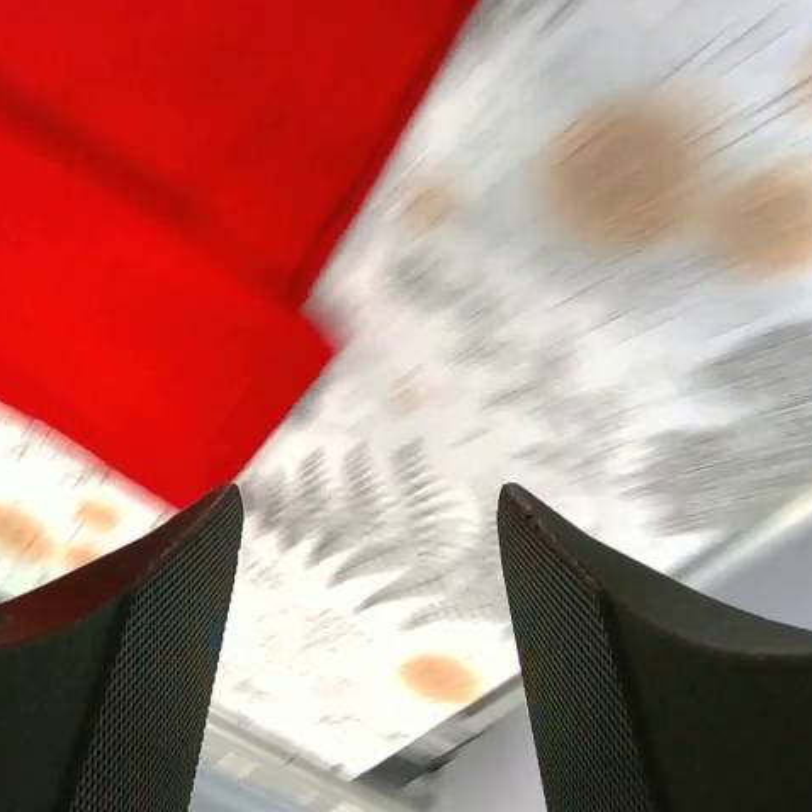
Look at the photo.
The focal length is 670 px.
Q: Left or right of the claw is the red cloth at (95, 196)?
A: left
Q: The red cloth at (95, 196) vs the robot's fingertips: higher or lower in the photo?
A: higher
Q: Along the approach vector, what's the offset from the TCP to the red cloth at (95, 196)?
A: 4.1 in
